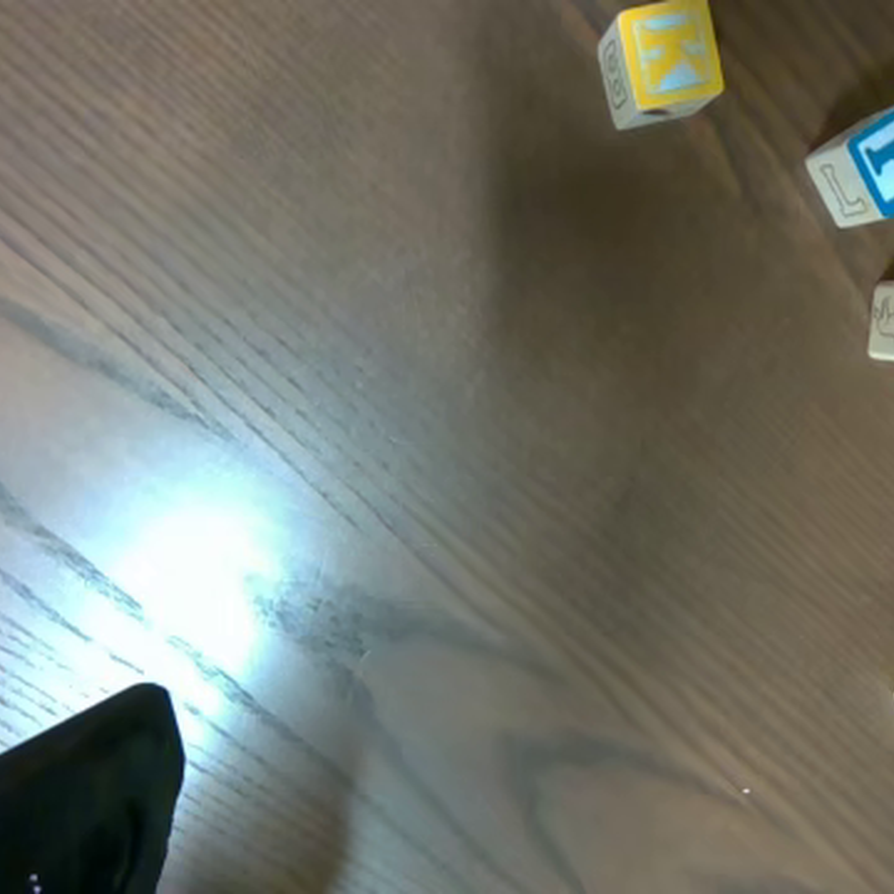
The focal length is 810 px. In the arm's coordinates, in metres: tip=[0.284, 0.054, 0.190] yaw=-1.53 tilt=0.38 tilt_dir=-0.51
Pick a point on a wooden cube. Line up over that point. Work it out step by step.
Wooden cube: pixel (656, 45)
Where the gripper would land: (450, 468)
Error right in the picture ≈ 0.063 m
Error up in the picture ≈ 0.138 m
Picture right, in the arm's axes = (cos(yaw), sin(yaw)) = (cos(-1.53), sin(-1.53)) = (0.041, -0.999)
Picture up, in the arm's axes = (-sin(yaw), cos(yaw)) = (0.999, 0.041)
Move = error right × picture right + error up × picture up = 0.063 × (0.041, -0.999) + 0.138 × (0.999, 0.041) = (0.140, -0.057) m
Target = tip + move = (0.284, 0.054) + (0.140, -0.057) = (0.424, -0.003) m
Distance to move = √(0.140² + (-0.057)²) = 0.151 m
Already lined up (within 0.02 m)? 0.151 ≥ 0.02, so no
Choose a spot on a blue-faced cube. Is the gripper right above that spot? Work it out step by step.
Blue-faced cube: pixel (877, 170)
Where the gripper would land: (450, 468)
Error right in the picture ≈ 0.141 m
Error up in the picture ≈ 0.104 m
Picture right, in the arm's axes = (cos(yaw), sin(yaw)) = (cos(-1.53), sin(-1.53)) = (0.041, -0.999)
Picture up, in the arm's axes = (-sin(yaw), cos(yaw)) = (0.999, 0.041)
Move = error right × picture right + error up × picture up = 0.141 × (0.041, -0.999) + 0.104 × (0.999, 0.041) = (0.110, -0.137) m
Target = tip + move = (0.284, 0.054) + (0.110, -0.137) = (0.394, -0.083) m
Distance to move = √(0.110² + (-0.137)²) = 0.176 m
Lined up (within 0.02 m)? 0.176 ≥ 0.02, so no
